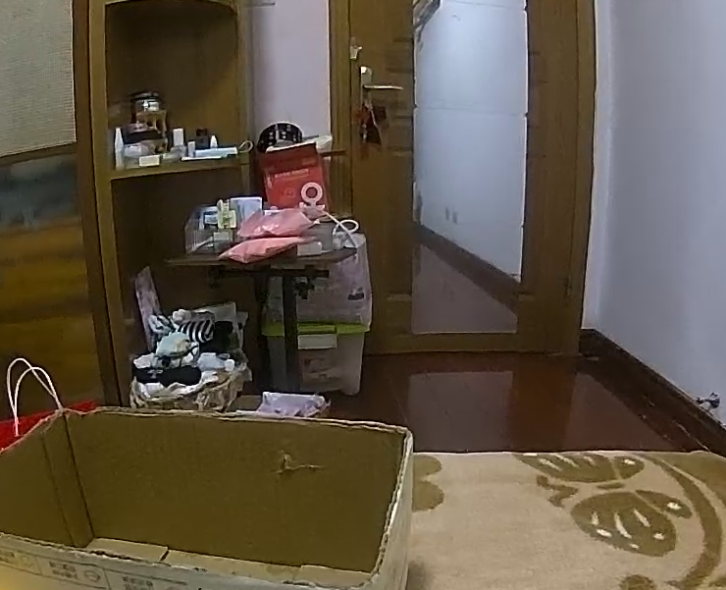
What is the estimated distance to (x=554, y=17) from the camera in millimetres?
1925

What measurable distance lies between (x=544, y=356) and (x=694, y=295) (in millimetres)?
753

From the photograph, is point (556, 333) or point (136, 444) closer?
point (136, 444)

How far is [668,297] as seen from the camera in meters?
1.70

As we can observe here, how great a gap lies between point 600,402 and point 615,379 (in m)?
0.18

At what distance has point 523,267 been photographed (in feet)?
7.00

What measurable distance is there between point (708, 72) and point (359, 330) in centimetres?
125.6

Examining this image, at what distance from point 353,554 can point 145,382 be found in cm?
109.8

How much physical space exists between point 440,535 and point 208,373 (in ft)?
3.49

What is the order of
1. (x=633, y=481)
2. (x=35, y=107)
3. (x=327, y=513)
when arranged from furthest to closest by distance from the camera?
1. (x=35, y=107)
2. (x=633, y=481)
3. (x=327, y=513)

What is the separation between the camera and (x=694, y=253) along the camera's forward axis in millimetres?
1564

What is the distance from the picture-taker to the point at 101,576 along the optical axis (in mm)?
225

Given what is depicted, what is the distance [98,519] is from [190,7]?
53.29 inches

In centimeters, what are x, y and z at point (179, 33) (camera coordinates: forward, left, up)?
(148.5, 47.1, 72.9)

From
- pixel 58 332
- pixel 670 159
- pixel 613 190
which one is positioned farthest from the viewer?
pixel 613 190

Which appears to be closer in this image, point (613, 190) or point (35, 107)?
point (35, 107)

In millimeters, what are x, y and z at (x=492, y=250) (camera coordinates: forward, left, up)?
(2146, -459, 168)

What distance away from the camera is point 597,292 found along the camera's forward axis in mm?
2171

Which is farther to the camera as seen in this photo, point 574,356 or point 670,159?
point 574,356

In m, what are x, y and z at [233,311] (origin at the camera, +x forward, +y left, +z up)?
(1.655, 0.357, -0.041)

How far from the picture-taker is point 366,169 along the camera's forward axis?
1.98 metres

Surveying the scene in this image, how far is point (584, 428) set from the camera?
5.433 feet

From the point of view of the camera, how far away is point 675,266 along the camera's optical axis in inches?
65.40
